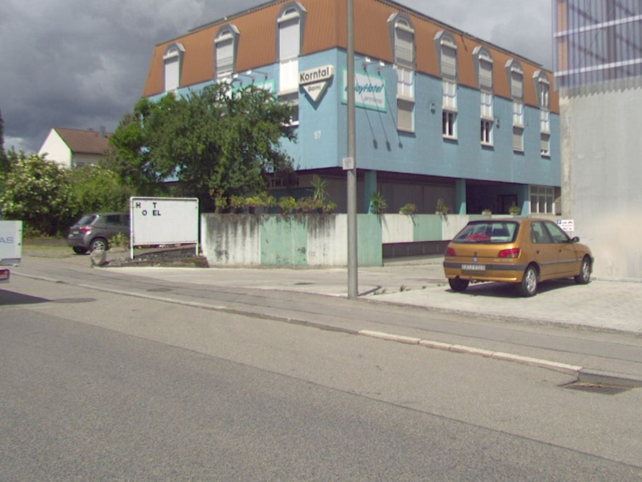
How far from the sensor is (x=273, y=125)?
984 inches

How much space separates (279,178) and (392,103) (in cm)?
619

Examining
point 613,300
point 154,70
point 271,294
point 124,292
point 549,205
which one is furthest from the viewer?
point 549,205

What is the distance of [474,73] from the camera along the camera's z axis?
33.1m

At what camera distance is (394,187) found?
108 ft

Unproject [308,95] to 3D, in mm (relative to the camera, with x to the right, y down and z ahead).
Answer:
(-509, -6017, 26099)

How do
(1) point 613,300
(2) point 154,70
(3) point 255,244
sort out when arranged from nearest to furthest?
(1) point 613,300, (3) point 255,244, (2) point 154,70

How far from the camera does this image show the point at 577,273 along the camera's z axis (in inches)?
484

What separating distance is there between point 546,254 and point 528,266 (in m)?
0.70

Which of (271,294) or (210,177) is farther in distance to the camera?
(210,177)

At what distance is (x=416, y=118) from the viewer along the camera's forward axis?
29.1 m

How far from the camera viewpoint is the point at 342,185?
98.3 feet

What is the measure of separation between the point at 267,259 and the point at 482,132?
54.7 ft

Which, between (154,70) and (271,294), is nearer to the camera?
(271,294)

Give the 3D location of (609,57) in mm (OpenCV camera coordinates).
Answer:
(10328, -6328, 21050)

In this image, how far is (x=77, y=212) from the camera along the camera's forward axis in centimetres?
3326

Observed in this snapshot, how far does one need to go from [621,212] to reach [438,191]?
61.5 feet

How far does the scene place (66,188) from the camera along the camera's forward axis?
124ft

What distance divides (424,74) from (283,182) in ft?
28.1

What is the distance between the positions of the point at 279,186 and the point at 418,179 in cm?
677

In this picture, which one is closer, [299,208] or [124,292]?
[124,292]

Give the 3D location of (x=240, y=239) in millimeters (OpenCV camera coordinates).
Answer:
(-2781, -95, 22008)

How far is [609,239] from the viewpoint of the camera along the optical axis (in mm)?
17406
